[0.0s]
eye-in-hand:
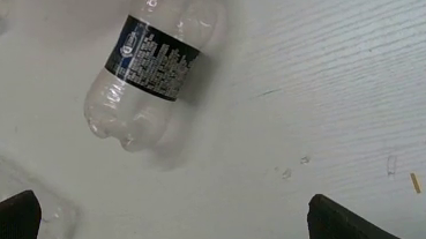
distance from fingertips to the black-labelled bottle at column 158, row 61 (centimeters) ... 17
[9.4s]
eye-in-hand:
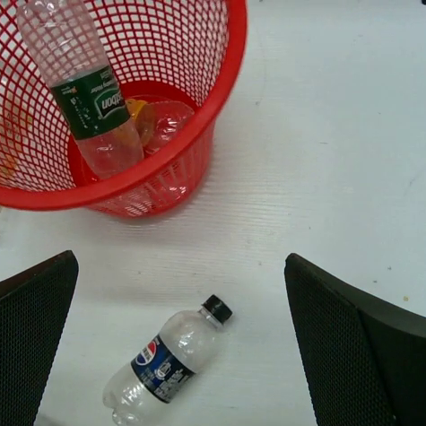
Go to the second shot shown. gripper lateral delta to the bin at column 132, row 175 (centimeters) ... 3 to the left
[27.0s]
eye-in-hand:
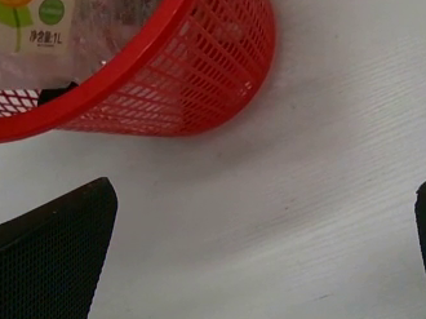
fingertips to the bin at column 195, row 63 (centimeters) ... 17
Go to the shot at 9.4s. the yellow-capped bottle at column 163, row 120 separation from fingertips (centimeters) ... 32
